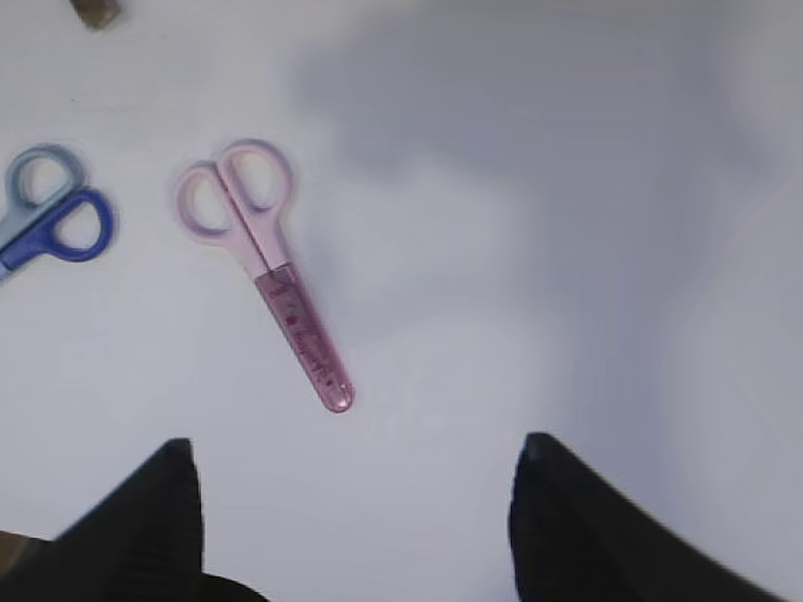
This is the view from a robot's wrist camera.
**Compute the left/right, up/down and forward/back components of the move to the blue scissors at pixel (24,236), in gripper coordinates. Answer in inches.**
5.6 in left, then 1.1 in down, then 8.0 in forward

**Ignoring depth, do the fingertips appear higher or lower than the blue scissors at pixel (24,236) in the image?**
lower

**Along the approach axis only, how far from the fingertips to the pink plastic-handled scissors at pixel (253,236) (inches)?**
approx. 7.4 in

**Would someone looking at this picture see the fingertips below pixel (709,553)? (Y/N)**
N

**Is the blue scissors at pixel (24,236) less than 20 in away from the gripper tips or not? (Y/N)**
Y

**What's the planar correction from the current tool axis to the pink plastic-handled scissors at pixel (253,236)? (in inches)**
1.6 in left, then 0.9 in down

